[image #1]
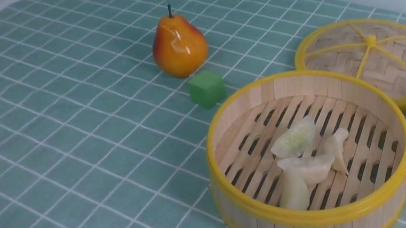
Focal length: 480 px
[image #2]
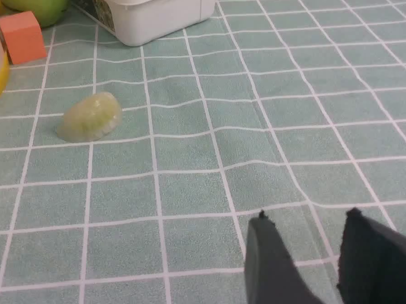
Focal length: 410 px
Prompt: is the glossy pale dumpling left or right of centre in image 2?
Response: Left.

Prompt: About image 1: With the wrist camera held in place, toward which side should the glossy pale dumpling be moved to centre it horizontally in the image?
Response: Left.

